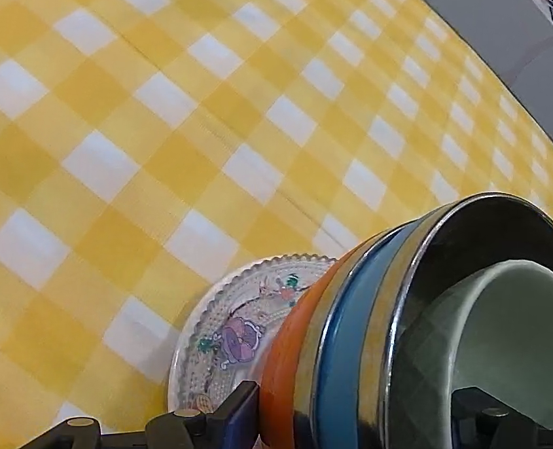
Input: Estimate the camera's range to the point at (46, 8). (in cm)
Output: about 23.6 cm
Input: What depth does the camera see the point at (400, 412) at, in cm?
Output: about 10.8 cm
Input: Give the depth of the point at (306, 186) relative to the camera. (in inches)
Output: about 11.2 in
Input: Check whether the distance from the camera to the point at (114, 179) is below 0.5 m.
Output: yes
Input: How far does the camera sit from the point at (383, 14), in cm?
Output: about 43.4 cm
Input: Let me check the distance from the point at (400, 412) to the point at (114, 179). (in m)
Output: about 0.168 m
